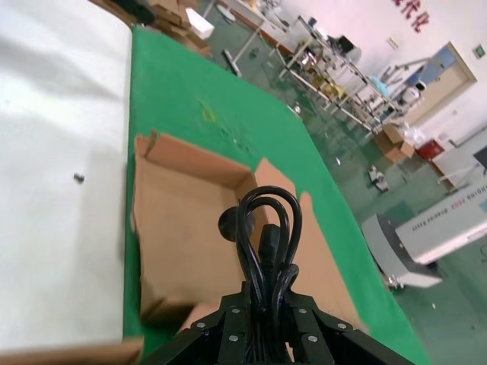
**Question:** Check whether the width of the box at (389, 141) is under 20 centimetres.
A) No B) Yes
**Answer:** A)

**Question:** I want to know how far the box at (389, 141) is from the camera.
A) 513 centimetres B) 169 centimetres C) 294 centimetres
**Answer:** A)

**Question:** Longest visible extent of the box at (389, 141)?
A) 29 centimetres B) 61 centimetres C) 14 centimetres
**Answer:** B)

